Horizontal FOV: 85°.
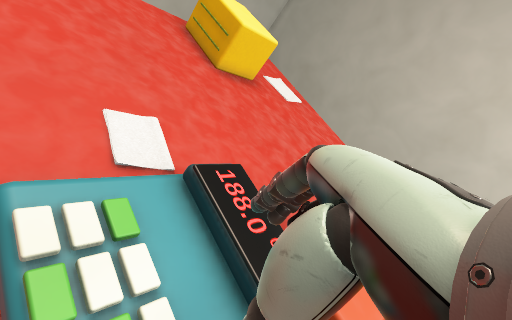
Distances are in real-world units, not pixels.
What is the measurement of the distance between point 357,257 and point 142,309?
0.221 metres

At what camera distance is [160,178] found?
358 millimetres

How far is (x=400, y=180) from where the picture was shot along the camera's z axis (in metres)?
0.079

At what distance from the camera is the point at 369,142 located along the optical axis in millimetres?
2506

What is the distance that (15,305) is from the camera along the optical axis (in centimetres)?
19.9

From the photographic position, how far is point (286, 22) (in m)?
3.068

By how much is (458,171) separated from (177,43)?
2194 millimetres

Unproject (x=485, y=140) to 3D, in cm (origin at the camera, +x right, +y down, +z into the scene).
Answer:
(162.9, -13.8, 199.5)

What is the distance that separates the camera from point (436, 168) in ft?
7.162

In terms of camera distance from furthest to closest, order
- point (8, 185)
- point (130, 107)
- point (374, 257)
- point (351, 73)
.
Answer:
point (351, 73) → point (130, 107) → point (8, 185) → point (374, 257)

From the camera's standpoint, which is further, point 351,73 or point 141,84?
point 351,73

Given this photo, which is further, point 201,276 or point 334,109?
point 334,109

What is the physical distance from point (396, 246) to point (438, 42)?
2.688 m

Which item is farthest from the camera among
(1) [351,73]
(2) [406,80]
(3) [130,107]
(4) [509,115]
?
(1) [351,73]

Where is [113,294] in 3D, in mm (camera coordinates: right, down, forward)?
(-115, 109, 227)

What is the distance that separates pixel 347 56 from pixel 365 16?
0.361 meters

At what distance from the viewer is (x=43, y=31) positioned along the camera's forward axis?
494 mm

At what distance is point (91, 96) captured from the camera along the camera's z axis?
0.453 metres

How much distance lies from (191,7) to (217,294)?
2772mm

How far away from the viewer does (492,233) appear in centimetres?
4.7

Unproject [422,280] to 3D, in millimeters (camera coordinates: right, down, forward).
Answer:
(33, 24, 56)

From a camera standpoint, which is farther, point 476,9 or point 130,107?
point 476,9

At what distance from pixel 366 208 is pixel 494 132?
8.221 feet
